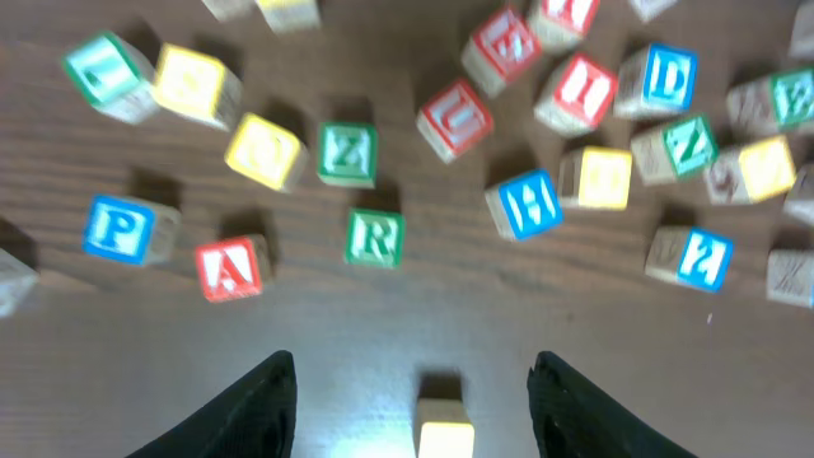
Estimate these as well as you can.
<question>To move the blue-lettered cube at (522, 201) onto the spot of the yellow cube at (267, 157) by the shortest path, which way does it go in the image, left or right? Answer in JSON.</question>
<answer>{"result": "left"}</answer>
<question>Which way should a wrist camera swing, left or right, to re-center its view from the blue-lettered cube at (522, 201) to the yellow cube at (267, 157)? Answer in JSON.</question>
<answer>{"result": "left"}</answer>
